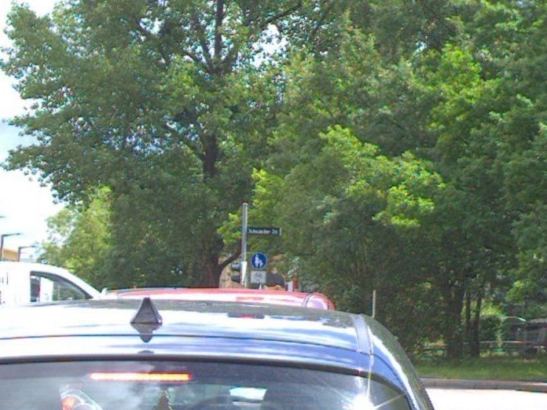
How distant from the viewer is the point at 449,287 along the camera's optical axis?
71.4 m

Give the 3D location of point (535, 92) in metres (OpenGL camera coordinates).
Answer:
(6.33, 2.70, -65.09)

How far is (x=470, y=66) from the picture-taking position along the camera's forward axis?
66.4m

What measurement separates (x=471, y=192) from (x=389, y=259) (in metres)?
7.88

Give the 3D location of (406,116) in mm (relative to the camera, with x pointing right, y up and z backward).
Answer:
(3536, 2321, -71477)

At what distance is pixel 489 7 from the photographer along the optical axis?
2720 inches

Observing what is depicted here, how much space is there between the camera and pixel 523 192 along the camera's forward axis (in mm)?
63893

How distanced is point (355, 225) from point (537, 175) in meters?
6.57

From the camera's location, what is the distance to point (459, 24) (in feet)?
236

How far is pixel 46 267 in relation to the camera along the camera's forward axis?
1464 inches

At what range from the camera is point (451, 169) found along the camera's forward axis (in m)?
64.6

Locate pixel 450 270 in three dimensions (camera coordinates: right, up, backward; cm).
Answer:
(452, -167, -6855)

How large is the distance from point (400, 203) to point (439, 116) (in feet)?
10.4

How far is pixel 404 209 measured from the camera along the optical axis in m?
69.0

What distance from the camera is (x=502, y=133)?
210ft
